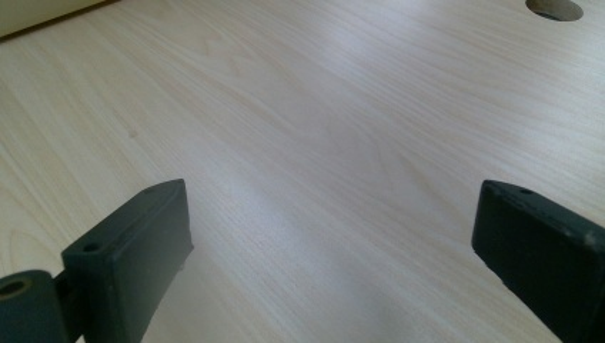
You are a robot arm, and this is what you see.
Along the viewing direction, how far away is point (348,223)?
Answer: 170 mm
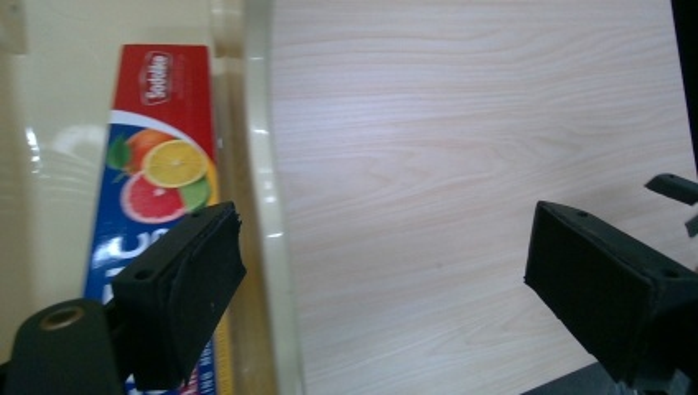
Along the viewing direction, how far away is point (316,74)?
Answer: 308 mm
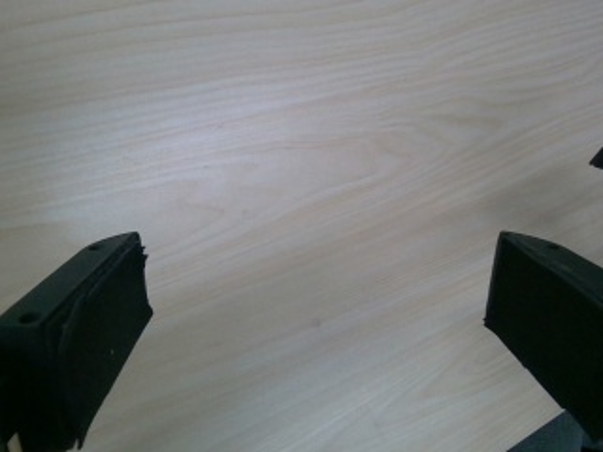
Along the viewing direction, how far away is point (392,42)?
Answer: 303 mm
